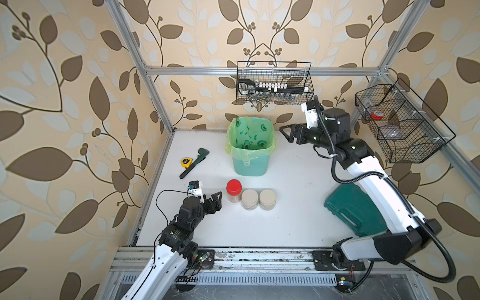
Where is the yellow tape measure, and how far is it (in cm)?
(186, 162), 104.1 cm
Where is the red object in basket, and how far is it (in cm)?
(374, 117), 82.4 cm
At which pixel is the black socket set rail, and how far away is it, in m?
(245, 86), 0.863 m
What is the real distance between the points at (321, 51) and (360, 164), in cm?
64.8
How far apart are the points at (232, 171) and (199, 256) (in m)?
0.429
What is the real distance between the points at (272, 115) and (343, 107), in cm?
42.1
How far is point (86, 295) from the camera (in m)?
0.629
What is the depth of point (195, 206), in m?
0.605
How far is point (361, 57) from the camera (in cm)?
89.2
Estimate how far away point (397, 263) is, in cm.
42.4
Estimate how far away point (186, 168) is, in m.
1.029
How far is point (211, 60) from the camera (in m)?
0.909
